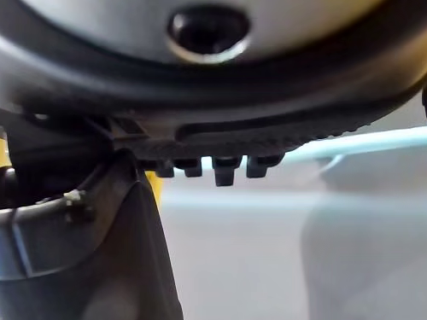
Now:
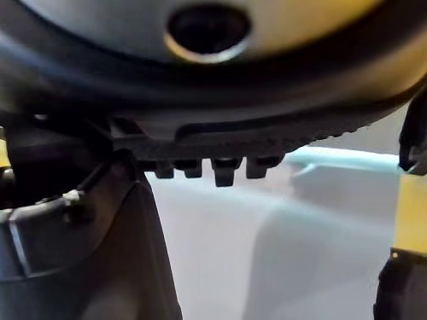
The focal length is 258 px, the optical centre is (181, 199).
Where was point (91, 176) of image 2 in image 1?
on the gripper
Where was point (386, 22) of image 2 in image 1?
on the gripper
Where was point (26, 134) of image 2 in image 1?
on the gripper
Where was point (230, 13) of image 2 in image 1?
on the gripper
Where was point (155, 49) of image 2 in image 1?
on the gripper
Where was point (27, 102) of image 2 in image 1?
on the gripper
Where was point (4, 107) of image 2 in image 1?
on the gripper
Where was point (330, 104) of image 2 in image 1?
on the gripper
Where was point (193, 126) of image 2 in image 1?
on the gripper
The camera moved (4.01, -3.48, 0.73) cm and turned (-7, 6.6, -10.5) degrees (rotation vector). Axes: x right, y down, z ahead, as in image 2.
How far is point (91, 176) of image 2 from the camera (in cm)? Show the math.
In image 1: it moves with the camera, so can't triangulate
Depth by eye ≈ 5.8 cm
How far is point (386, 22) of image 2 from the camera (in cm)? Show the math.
In image 1: it moves with the camera, so can't triangulate
Depth by eye ≈ 4.2 cm
